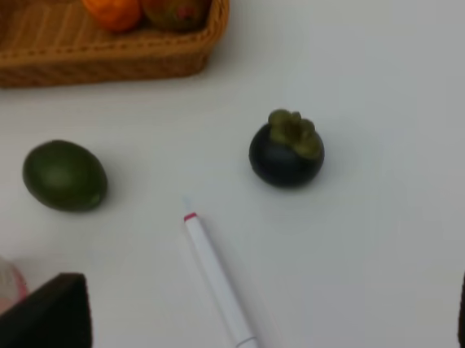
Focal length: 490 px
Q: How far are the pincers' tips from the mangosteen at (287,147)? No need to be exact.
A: 26 centimetres.
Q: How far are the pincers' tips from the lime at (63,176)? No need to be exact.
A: 31 centimetres.
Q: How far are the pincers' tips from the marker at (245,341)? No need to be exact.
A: 23 centimetres.
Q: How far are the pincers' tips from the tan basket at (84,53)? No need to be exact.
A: 39 centimetres.
